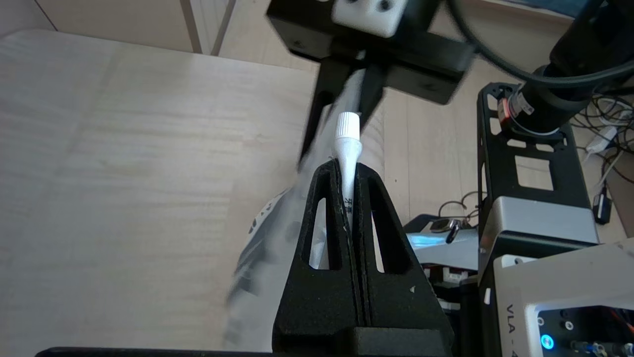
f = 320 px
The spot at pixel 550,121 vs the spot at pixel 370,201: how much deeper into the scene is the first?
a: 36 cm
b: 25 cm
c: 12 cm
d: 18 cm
a

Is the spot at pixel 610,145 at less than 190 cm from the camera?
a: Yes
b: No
a

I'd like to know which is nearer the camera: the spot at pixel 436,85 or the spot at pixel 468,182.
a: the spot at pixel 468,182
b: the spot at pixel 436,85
b

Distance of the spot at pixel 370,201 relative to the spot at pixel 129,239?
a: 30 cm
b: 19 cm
b

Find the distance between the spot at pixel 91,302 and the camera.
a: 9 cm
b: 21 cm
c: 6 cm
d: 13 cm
b

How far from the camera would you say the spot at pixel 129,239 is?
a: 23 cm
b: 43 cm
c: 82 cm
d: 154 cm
a

